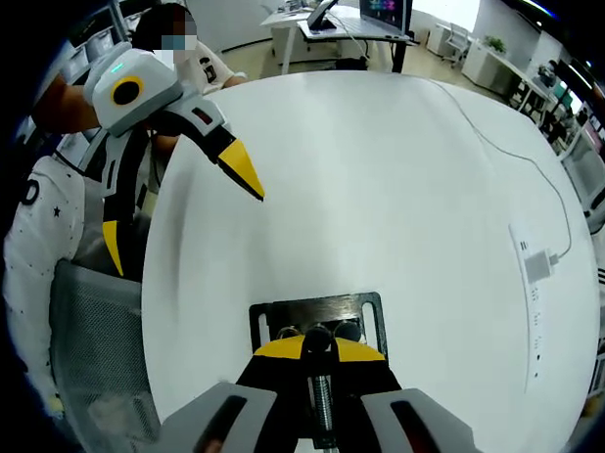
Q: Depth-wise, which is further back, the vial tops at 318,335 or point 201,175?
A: point 201,175
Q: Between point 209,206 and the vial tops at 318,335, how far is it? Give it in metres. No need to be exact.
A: 0.22
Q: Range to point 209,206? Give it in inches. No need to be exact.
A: 10
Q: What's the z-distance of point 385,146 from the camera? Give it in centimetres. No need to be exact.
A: 28
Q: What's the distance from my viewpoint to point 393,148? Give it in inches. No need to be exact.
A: 11
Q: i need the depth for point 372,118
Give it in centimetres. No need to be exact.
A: 31
